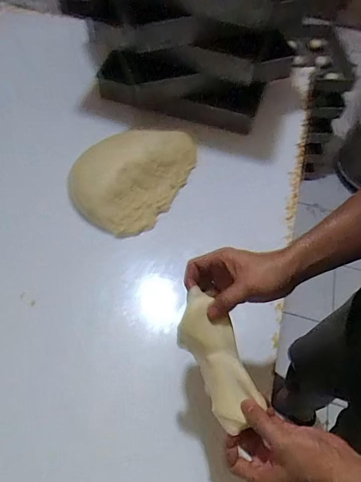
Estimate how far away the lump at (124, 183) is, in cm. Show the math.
Edges: (69, 172), (191, 172)
Real span ≈ 26.2 cm
Apparent span = 191 - 69 = 122 px
Focal length ≈ 360 px
Distance = focal length × real span / apparent span = 360 × 26.2 / 122 = 77.3 cm
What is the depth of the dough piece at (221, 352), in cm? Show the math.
Edges: (185, 307), (247, 428)
Real span ≈ 16.7 cm
Apparent span = √((247 - 185)² + (428 - 307)²) = 136 px
Distance = focal length × real span / apparent span = 360 × 16.7 / 136 = 44.2 cm
